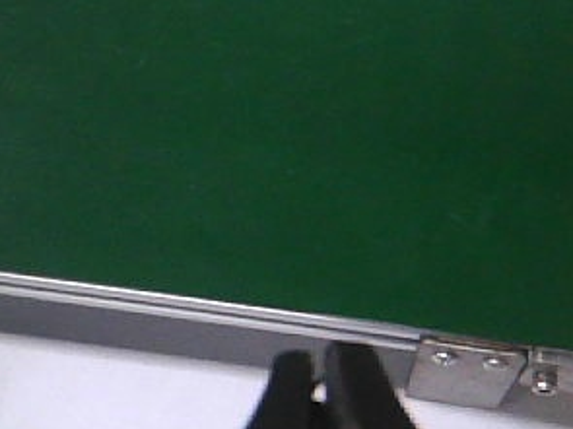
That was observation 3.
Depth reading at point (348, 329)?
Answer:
29.9 centimetres
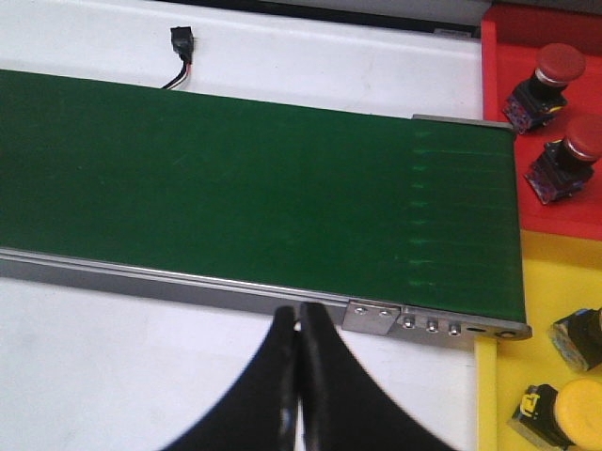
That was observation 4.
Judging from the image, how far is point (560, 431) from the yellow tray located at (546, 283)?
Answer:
13.3 centimetres
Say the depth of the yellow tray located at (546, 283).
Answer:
36.6 centimetres
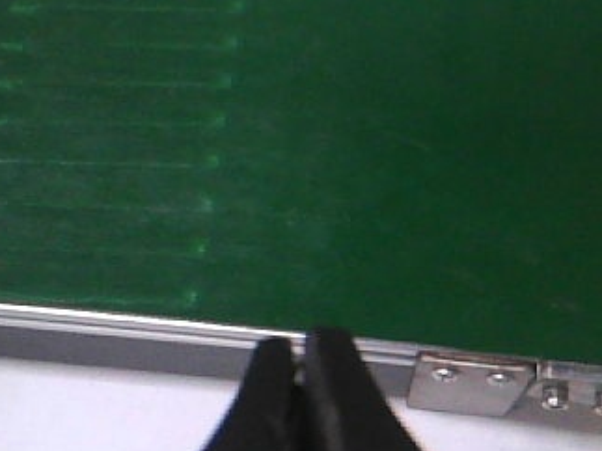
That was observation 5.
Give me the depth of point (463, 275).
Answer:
27.1 centimetres
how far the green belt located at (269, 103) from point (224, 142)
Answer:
2.0 centimetres
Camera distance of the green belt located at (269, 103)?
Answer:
29.5 centimetres
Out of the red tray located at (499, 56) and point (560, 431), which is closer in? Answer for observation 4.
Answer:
point (560, 431)
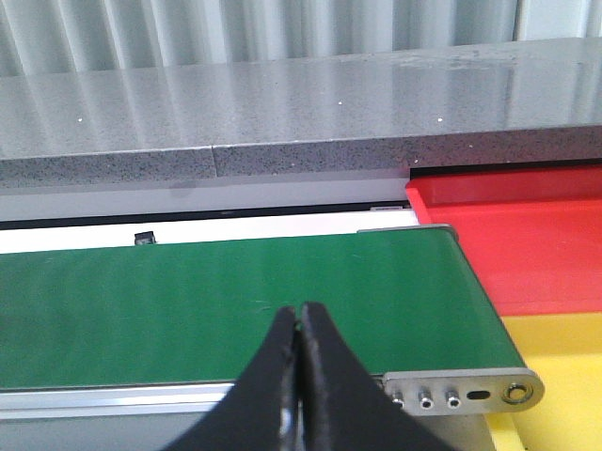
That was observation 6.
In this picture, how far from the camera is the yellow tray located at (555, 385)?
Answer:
30.9 centimetres
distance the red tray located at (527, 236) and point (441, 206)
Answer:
9.9 centimetres
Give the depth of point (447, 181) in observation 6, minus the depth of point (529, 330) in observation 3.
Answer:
24.1 centimetres
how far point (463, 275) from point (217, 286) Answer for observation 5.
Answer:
7.3 centimetres
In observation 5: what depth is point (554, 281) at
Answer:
26.9 centimetres
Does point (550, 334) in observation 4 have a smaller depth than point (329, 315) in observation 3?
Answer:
no
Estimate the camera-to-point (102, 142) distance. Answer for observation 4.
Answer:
34.6 centimetres
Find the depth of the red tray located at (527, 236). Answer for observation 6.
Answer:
47.5 centimetres
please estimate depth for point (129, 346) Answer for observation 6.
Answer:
27.9 centimetres
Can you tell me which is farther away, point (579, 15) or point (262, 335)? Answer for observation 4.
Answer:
point (579, 15)
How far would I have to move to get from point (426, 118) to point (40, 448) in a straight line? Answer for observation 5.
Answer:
17.6 centimetres
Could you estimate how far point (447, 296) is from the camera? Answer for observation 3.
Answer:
29.9 centimetres
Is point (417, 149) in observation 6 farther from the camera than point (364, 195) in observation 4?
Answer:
yes
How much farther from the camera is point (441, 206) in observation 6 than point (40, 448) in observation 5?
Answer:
21.5 centimetres
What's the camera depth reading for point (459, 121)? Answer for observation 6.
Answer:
52.7 centimetres
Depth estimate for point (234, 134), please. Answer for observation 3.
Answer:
32.5 centimetres
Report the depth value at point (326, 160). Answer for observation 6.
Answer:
51.9 centimetres
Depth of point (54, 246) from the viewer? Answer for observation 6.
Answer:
54.0 centimetres
